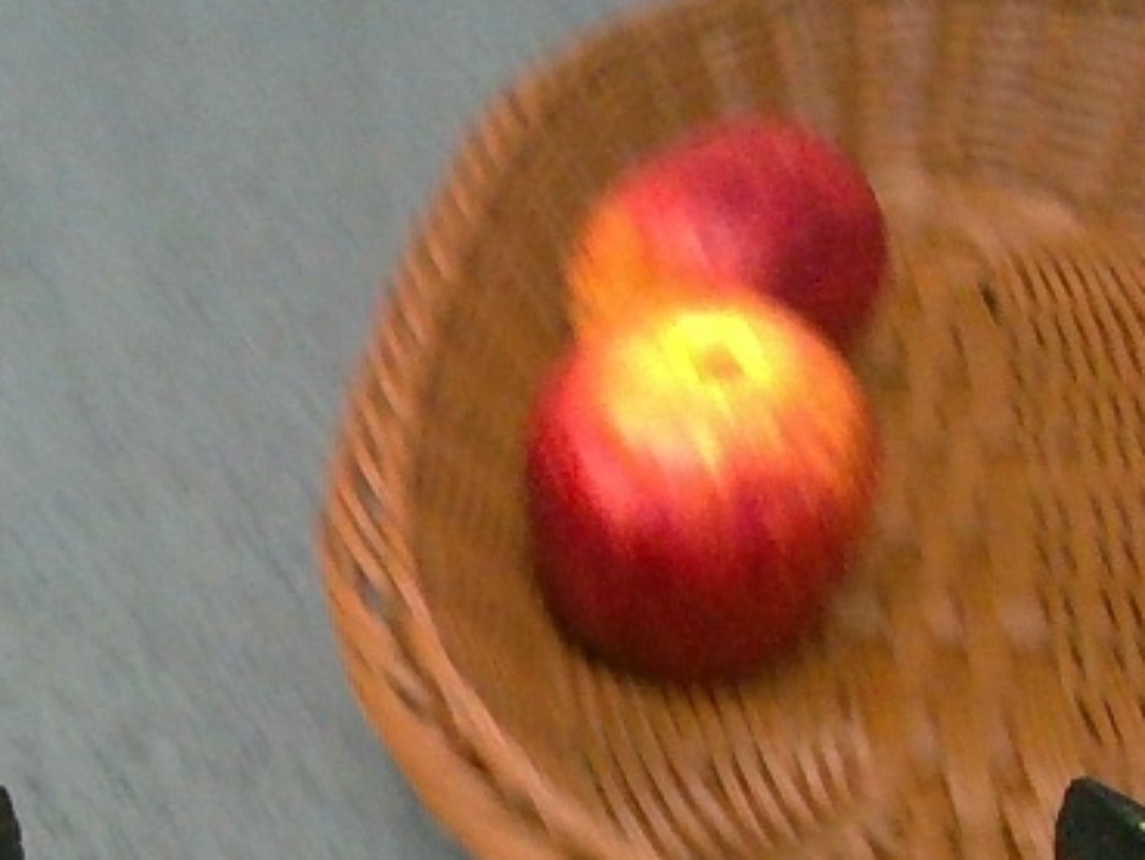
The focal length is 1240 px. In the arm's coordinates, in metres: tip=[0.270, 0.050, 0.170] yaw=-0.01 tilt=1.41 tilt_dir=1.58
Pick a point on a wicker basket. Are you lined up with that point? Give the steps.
Wicker basket: at (1124, 579)
Going straight down, the gripper lands: below the picture
Gap right in the picture ≈ 0.133 m
Gap up in the picture ≈ 0.129 m
Picture right, in the arm's axes = (cos(yaw), sin(yaw)) = (cos(-0.01), sin(-0.01)) = (1.000, -0.010)
Picture up, in the arm's axes = (-sin(yaw), cos(yaw)) = (0.010, 1.000)
Move = gap right × picture right + gap up × picture up = 0.133 × (1.000, -0.010) + 0.129 × (0.010, 1.000) = (0.134, 0.128) m
New position = tip + move = (0.270, 0.050) + (0.134, 0.128) = (0.404, 0.178) m
Length of the move = √(0.134² + 0.128²) = 0.185 m
Lined up (within 0.02 m)? 0.185 ≥ 0.02, so no
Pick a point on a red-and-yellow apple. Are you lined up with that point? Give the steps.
Red-and-yellow apple: at (702, 445)
Going straight down, the gripper lands: below the picture
Gap right in the picture ≈ 0.039 m
Gap up in the picture ≈ 0.110 m
Picture right, in the arm's axes = (cos(yaw), sin(yaw)) = (cos(-0.01), sin(-0.01)) = (1.000, -0.010)
Picture up, in the arm's axes = (-sin(yaw), cos(yaw)) = (0.010, 1.000)
Move = gap right × picture right + gap up × picture up = 0.039 × (1.000, -0.010) + 0.110 × (0.010, 1.000) = (0.040, 0.110) m
New position = tip + move = (0.270, 0.050) + (0.040, 0.110) = (0.310, 0.160) m
Length of the move = √(0.040² + 0.110²) = 0.117 m
Lined up (within 0.02 m)? 0.117 ≥ 0.02, so no
